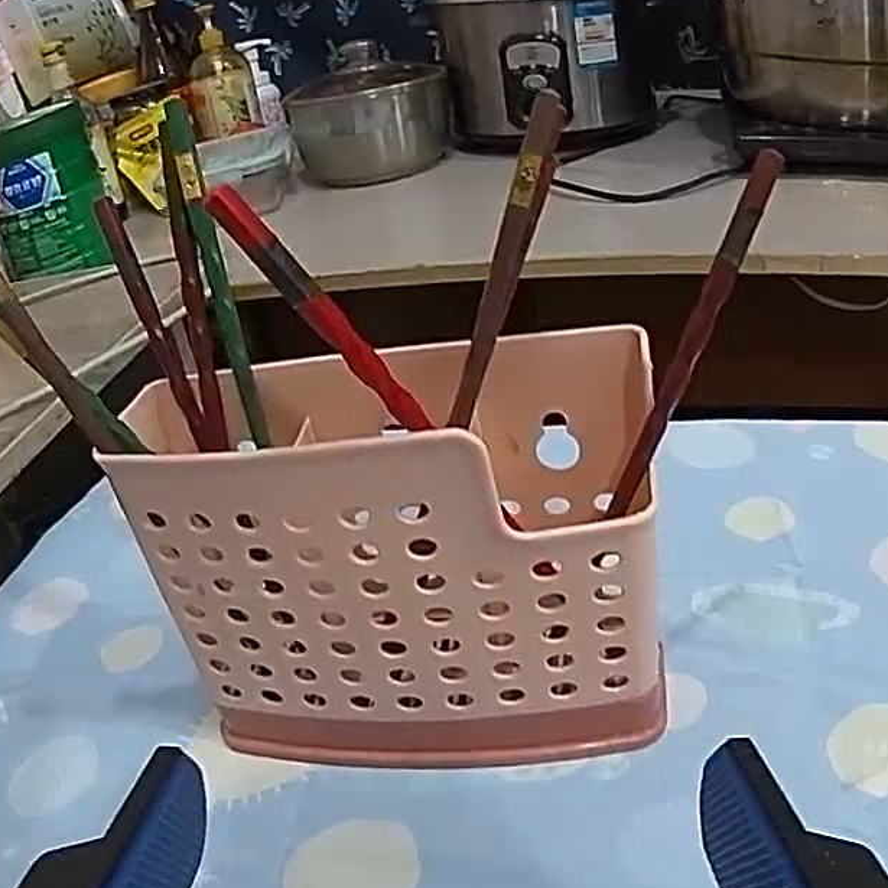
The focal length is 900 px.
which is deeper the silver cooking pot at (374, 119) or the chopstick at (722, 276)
The silver cooking pot sits farther back.
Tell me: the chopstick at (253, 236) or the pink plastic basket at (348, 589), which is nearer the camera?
The chopstick is nearer.
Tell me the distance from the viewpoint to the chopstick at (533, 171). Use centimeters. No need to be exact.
About 26 cm from the camera.
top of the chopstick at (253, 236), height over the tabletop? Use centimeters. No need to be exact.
It reaches 22 cm.
